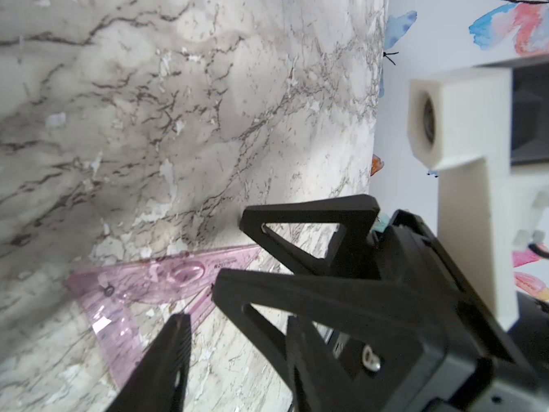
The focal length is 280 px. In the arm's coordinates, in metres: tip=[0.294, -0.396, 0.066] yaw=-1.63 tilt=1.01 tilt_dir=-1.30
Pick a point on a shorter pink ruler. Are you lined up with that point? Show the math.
Shorter pink ruler: pixel (165, 280)
Where the gripper would land if lowered straight down: (145, 280)
Gap right in the picture ≈ 0.010 m
Gap up in the picture ≈ -0.005 m
Picture right, in the arm's axes = (cos(yaw), sin(yaw)) = (cos(-1.63), sin(-1.63)) = (-0.059, -0.998)
Picture up, in the arm's axes = (-sin(yaw), cos(yaw)) = (0.998, -0.059)
Move = gap right × picture right + gap up × picture up = 0.010 × (-0.059, -0.998) + (-0.005) × (0.998, -0.059) = (-0.006, -0.010) m
Target = tip + move = (0.294, -0.396) + (-0.006, -0.010) = (0.288, -0.406) m
Length of the move = √((-0.006)² + (-0.010)²) = 0.012 m
Lined up (within 0.02 m)? 0.012 < 0.02, so yes
